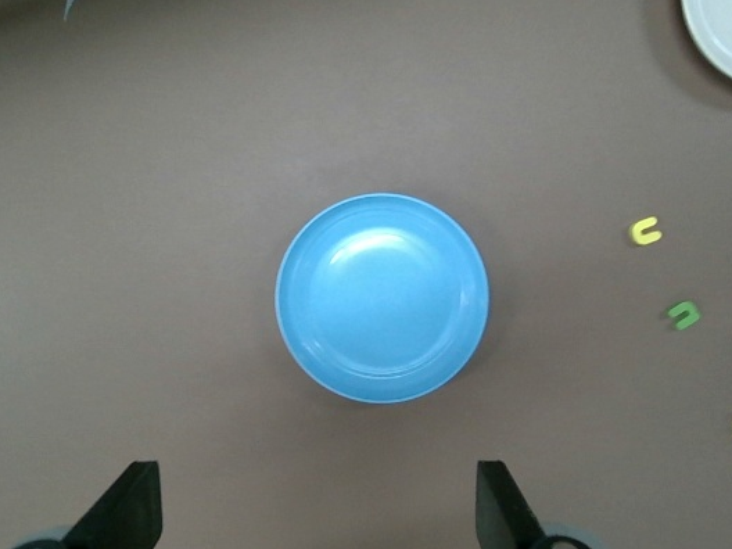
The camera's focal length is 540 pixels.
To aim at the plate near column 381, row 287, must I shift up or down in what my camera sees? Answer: Up
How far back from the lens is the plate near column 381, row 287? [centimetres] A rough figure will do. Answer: 52 cm
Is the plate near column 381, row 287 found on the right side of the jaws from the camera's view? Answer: Yes
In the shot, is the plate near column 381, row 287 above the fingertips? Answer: Yes
